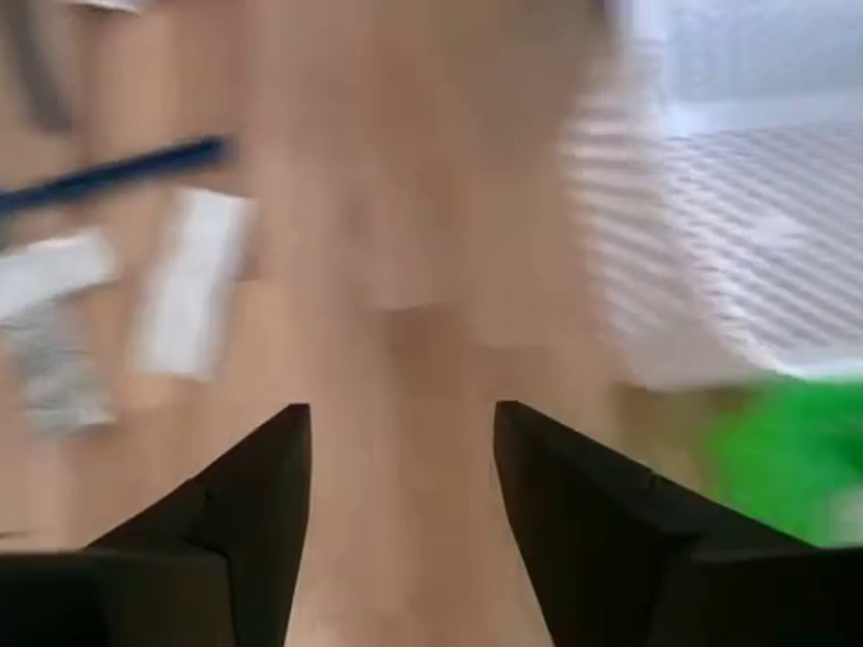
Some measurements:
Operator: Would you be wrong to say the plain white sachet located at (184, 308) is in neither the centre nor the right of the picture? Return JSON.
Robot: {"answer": "no"}
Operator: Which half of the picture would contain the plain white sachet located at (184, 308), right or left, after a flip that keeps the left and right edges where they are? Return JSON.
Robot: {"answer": "left"}
